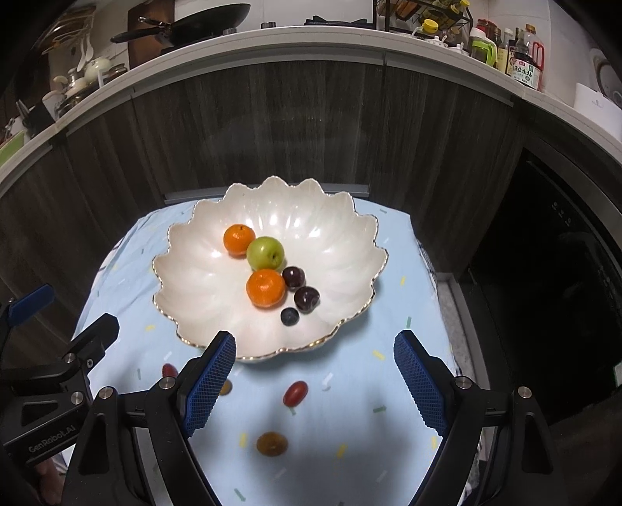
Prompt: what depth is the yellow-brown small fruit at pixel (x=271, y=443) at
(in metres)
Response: 0.171 metres

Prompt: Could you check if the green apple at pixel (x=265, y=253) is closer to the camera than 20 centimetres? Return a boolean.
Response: False

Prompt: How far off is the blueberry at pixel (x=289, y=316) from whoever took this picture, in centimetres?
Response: 26.8 centimetres

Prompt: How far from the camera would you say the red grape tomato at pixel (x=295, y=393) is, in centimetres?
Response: 21.4 centimetres

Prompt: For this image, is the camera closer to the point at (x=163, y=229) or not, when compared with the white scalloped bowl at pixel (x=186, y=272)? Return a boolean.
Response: False

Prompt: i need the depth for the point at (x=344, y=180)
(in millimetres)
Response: 576 millimetres

